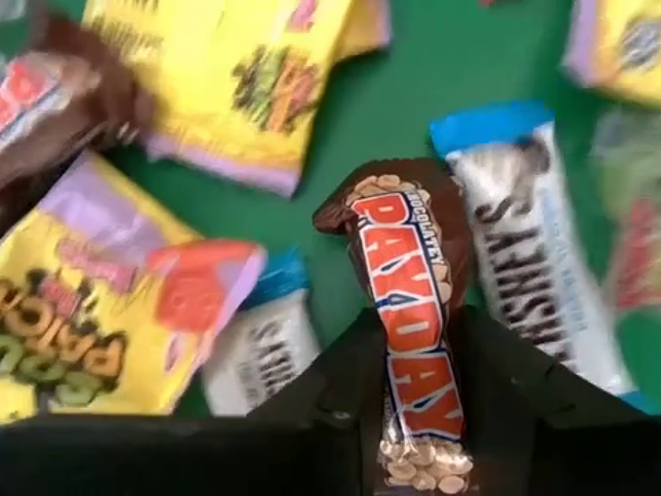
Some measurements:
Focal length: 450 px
Operator: Find the depth of the surface at (x=511, y=287). In meters, please. Number only.
Robot: 0.112
Operator: depth from camera for the PayDay bar seen at (x=413, y=343)
In meters, please. Number only.
Robot: 0.089
Operator: depth from camera for the surface at (x=431, y=277)
In meters, please. Number only.
Robot: 0.091
Operator: Estimate the distance that separates the surface at (x=181, y=390) and the PayDay bar seen at (x=413, y=343). In meters, please. Number only.
Robot: 0.061
